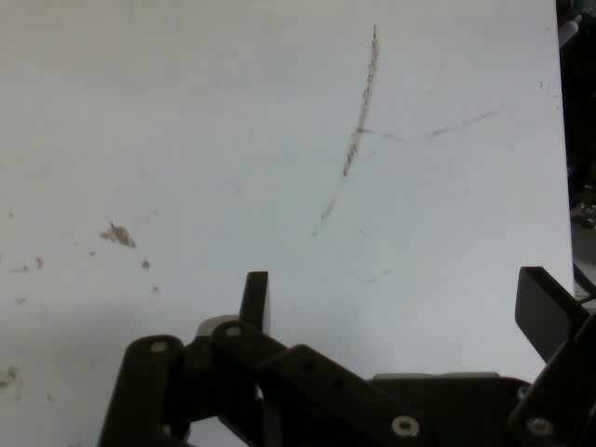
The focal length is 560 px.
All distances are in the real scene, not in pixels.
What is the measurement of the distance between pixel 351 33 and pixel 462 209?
12.8 cm

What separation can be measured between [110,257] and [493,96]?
0.799 feet

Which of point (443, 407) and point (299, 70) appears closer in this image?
point (443, 407)

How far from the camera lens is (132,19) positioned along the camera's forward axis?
0.347 m

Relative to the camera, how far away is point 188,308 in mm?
308

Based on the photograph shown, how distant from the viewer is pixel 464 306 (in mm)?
314

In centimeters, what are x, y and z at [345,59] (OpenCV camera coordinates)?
(2.9, -10.0, 34.6)

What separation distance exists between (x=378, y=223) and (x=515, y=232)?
7.8cm

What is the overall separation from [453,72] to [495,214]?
0.301ft

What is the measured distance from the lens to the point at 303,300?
0.311 m

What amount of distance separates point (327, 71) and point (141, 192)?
0.133m

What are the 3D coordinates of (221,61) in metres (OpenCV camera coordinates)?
(-0.047, -0.098, 0.343)

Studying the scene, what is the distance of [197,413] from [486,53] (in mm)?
296

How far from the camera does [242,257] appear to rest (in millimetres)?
315

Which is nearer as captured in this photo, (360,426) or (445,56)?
(360,426)

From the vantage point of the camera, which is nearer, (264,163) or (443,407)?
(443,407)

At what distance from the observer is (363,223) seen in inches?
12.69

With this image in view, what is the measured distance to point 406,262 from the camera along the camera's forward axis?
318 millimetres

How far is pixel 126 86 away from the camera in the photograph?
337 mm

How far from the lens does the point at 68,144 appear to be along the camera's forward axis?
32.7 cm

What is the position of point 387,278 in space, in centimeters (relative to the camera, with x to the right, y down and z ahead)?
(5.0, 3.2, 31.6)
